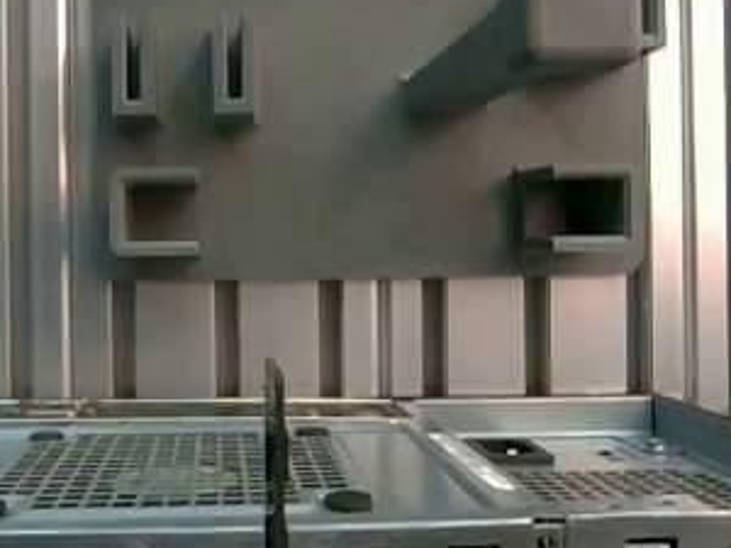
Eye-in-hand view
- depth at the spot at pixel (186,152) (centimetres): 35.7
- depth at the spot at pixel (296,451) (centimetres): 27.4
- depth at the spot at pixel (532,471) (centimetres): 32.3
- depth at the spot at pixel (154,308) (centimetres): 36.2
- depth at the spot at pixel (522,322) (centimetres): 38.5
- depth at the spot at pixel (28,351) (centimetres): 35.4
